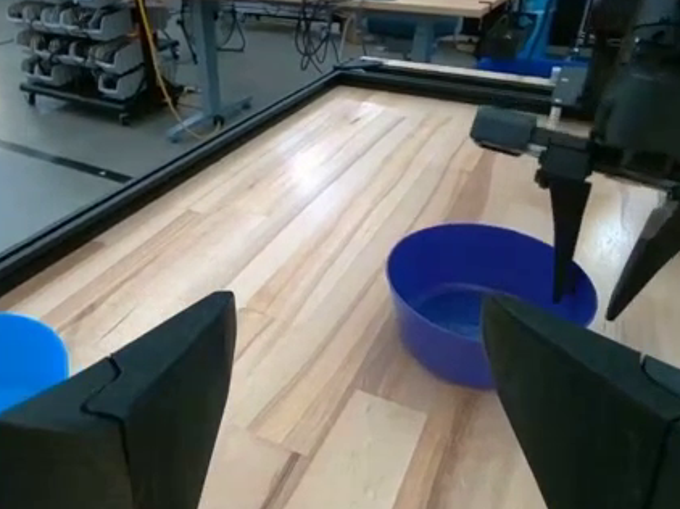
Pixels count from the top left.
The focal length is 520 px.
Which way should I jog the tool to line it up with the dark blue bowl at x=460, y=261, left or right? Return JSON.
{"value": "right"}
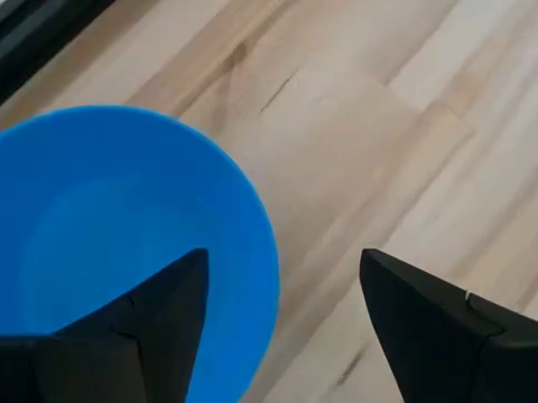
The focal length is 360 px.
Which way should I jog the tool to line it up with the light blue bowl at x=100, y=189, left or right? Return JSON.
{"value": "left"}
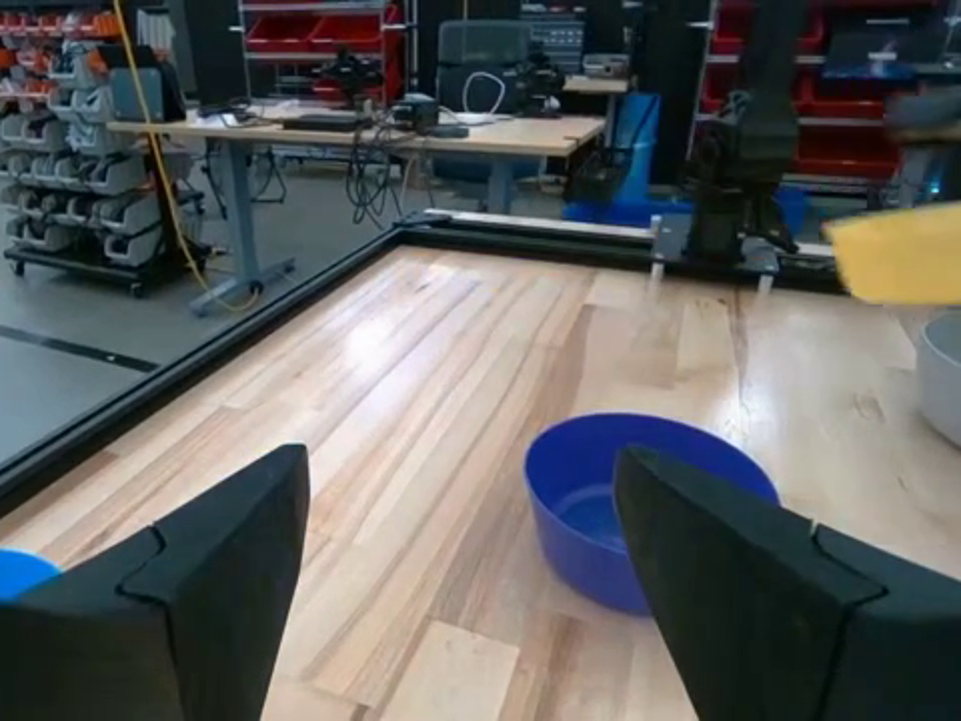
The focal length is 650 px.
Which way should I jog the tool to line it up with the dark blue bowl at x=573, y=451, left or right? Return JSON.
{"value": "right"}
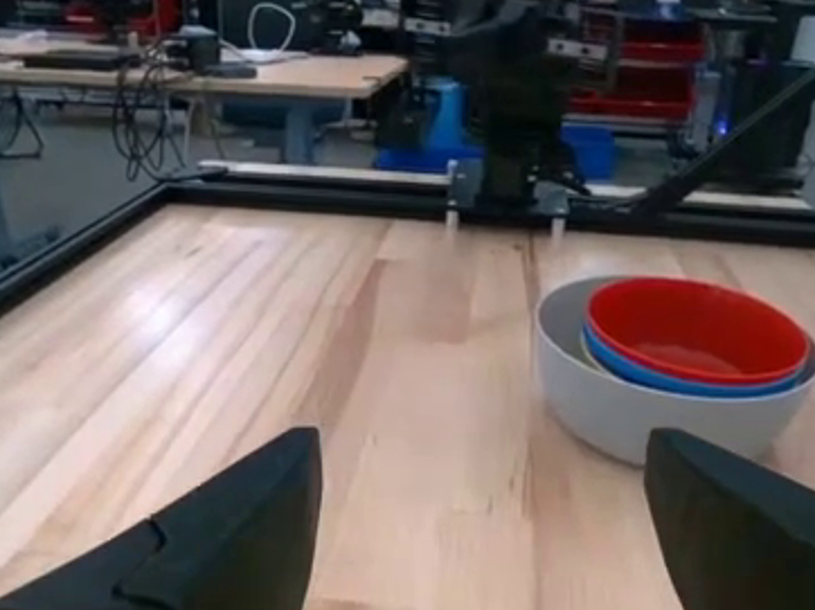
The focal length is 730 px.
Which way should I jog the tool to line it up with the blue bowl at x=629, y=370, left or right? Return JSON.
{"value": "right"}
